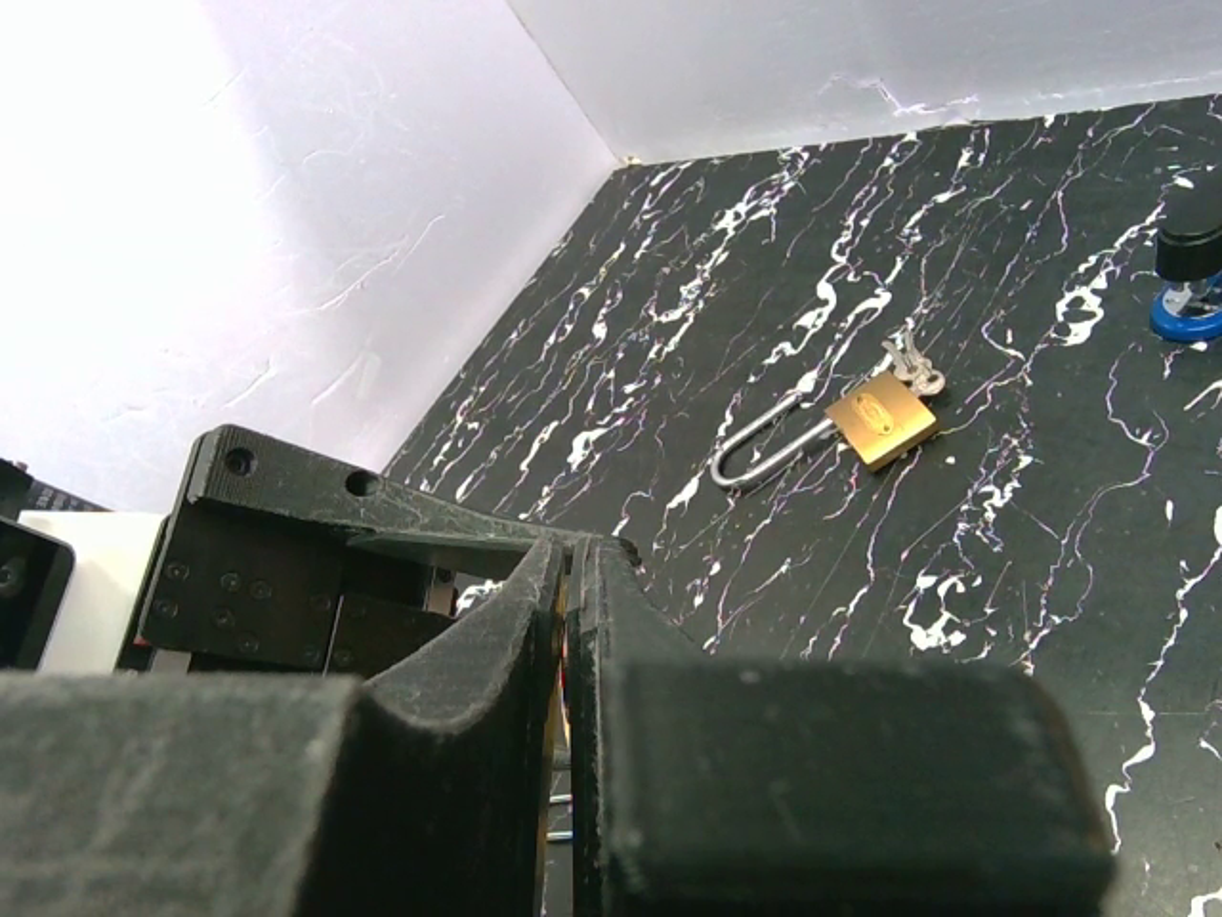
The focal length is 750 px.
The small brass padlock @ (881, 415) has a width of 4.6 cm.
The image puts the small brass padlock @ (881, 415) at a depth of 43.1 cm.
